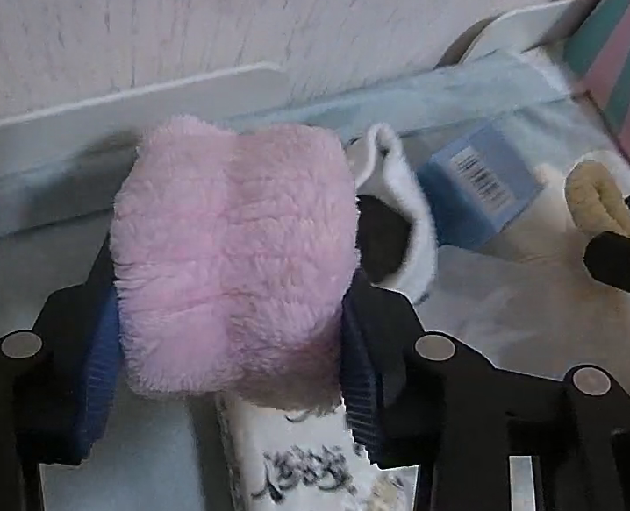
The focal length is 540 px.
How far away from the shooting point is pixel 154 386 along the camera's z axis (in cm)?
10.1

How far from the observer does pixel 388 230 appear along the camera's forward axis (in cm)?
17.0

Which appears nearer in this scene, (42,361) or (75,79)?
(42,361)

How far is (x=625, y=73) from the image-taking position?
0.866 ft

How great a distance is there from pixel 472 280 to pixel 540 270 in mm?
37

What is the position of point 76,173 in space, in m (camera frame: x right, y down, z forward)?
(-0.081, -0.026, 0.169)

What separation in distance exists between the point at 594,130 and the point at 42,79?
0.875ft

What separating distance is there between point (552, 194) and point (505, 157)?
0.175 ft

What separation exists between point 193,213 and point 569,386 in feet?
0.239

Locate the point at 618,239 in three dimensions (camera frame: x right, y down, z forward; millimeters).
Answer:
(115, 1, 183)

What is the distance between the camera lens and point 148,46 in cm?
15.8

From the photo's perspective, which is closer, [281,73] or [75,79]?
[75,79]

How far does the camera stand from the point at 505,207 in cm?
18.8

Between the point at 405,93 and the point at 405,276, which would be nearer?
the point at 405,276

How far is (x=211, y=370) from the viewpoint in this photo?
0.102 metres

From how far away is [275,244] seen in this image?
0.320 feet

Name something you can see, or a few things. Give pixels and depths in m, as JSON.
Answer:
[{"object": "cream scrunchie", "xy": [593, 190], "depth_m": 0.203}, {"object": "printed tissue pack", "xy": [307, 504], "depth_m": 0.145}, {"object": "fluffy pink scrunchie", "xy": [229, 258], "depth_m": 0.099}]

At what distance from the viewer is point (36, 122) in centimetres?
15.3
